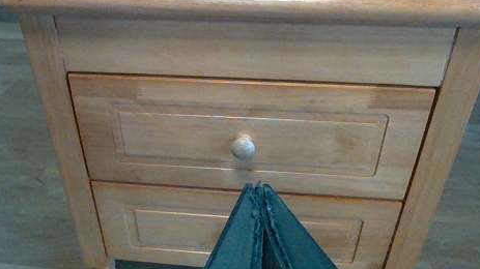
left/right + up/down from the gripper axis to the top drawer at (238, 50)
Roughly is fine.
The in-plane displacement from the gripper axis to the top drawer at (238, 50) amounts to 2 cm to the right and 8 cm down.
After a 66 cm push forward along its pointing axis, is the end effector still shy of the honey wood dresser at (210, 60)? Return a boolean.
False
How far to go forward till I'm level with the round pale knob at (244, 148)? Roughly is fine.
Around 27 cm forward.
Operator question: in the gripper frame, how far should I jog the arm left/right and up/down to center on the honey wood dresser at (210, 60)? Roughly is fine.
To center the honey wood dresser at (210, 60) on the tool axis, the gripper moves 1 cm to the left and 10 cm down.
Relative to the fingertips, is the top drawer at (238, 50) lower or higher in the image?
The top drawer at (238, 50) is higher in the image.
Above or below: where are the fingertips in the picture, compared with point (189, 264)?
The fingertips appear above point (189, 264) in the picture.
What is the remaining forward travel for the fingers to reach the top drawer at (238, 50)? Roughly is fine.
About 29 cm along the axis.
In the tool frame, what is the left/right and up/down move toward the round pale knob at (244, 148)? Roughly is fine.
The in-plane displacement from the gripper axis to the round pale knob at (244, 148) amounts to 2 cm to the right and 19 cm down.
